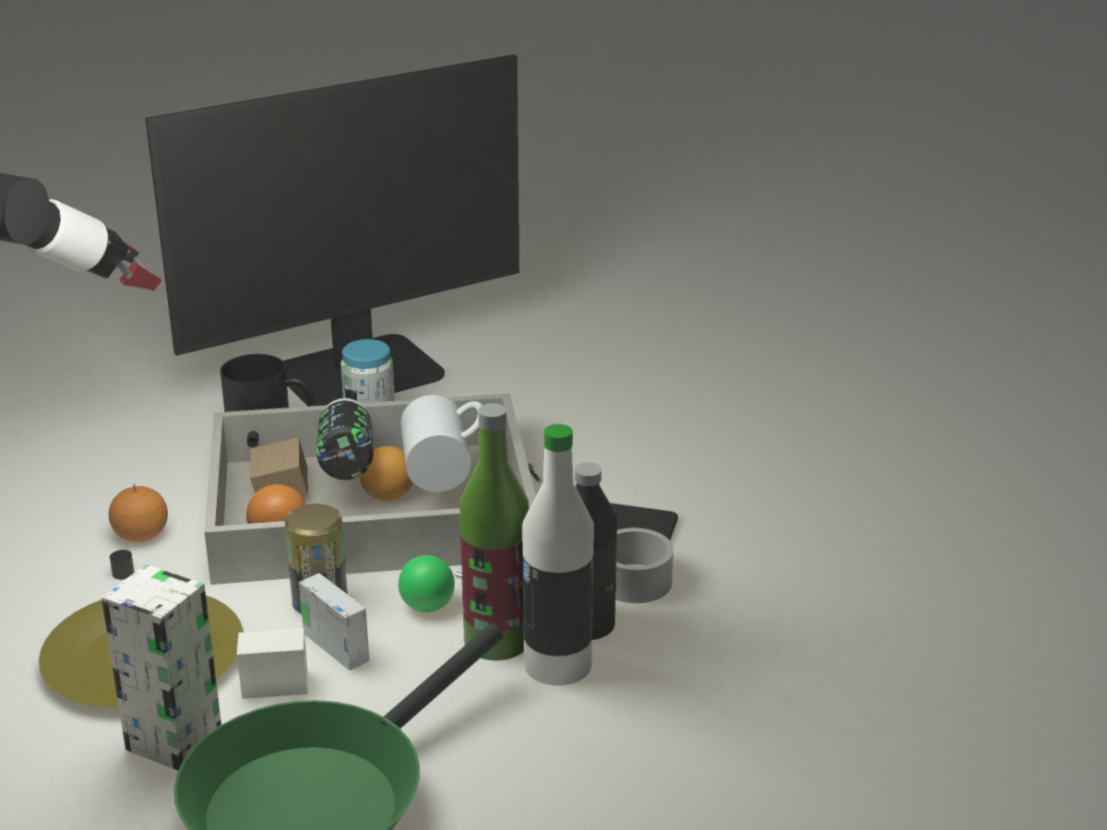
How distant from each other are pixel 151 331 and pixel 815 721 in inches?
52.28

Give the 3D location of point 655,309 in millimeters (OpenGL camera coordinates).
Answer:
(166, 172, -2694)

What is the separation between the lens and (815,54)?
155.68 inches

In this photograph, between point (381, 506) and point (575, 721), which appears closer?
point (575, 721)

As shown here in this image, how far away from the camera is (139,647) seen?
1.648m

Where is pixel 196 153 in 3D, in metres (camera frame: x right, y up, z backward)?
(-0.474, 0.348, -2.204)

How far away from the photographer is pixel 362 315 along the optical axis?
2458 mm

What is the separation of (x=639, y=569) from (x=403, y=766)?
411 millimetres

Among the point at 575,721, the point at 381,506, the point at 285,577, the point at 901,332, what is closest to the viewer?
the point at 575,721

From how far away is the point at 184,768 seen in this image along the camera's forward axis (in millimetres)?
1645

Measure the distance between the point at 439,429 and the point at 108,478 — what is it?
1.564 ft

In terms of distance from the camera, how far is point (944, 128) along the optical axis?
3.482 m

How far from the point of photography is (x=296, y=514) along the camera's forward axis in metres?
1.914

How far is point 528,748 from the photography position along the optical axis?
1738 millimetres

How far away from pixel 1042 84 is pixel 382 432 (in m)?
2.145

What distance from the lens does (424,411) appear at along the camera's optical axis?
2136mm

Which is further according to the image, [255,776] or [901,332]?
[901,332]
